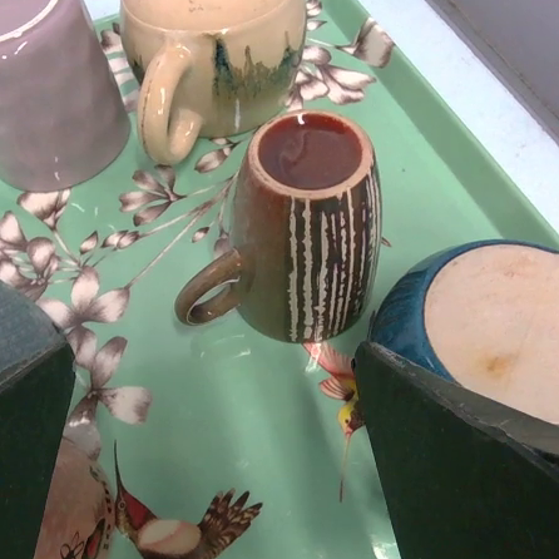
Prompt: If the picture stays fixed, which way must the frame move to put the lilac mug near 28,84 in the centre, right or left?
[A] left [B] right
Response: [A] left

Prompt: In a mirrored, selfie-style preview of this shot, which way from the lilac mug near 28,84 is the cream mug near 211,54: right or left?
[A] left [B] right
Response: [A] left

Prompt: Which way in the image should the terracotta mug near 67,529 be dragged so it ends up nearer the cream mug near 211,54, right or left?
[A] left [B] right
Response: [B] right

Prompt: Poking the brown striped mug near 305,235 so it drifts away from the terracotta mug near 67,529: right or left side, as the camera sees it?
[A] right [B] left
Response: [B] left

Prompt: Were both items moved onto the same ray from the camera without changing their distances, which would be the occluder, the blue mug near 511,329 or the lilac mug near 28,84?
[A] the lilac mug [B] the blue mug
Response: [B] the blue mug

Prompt: If the lilac mug near 28,84 and the terracotta mug near 67,529 were towed in a line straight toward the camera, would the lilac mug near 28,84 be in front?
[A] yes [B] no
Response: [B] no

